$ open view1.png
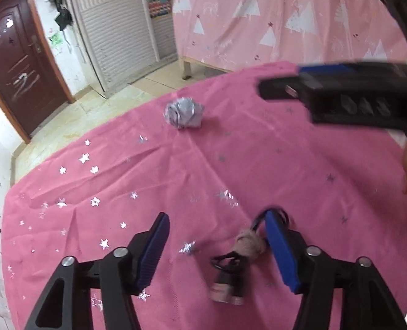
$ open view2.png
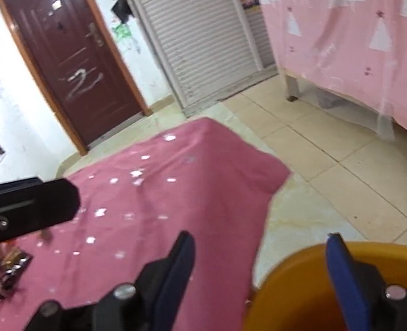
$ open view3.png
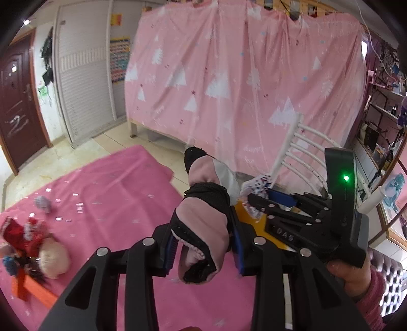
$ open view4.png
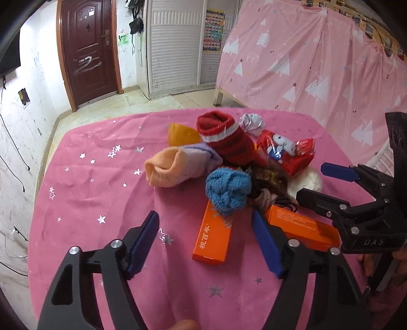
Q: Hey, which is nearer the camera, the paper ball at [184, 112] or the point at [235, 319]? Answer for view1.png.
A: It's the point at [235, 319].
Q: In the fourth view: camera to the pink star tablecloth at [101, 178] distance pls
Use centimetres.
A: About 15.6 cm.
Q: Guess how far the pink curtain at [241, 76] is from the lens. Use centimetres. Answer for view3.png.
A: It's 87.1 cm away.
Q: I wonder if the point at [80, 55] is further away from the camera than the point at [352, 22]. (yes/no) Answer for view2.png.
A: yes
